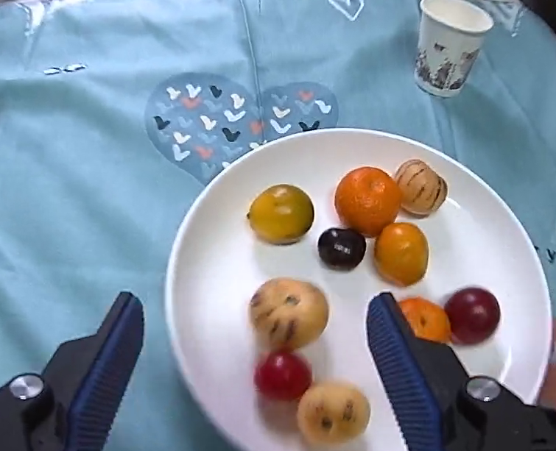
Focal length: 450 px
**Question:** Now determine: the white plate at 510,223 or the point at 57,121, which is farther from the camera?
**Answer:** point at 57,121

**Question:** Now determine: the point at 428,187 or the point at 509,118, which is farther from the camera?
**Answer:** point at 509,118

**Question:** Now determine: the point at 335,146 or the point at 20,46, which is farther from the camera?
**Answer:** point at 20,46

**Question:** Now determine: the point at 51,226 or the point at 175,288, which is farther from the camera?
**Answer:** point at 51,226

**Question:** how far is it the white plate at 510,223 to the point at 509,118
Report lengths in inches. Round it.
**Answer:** 6

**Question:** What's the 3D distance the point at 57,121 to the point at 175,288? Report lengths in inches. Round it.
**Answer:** 8

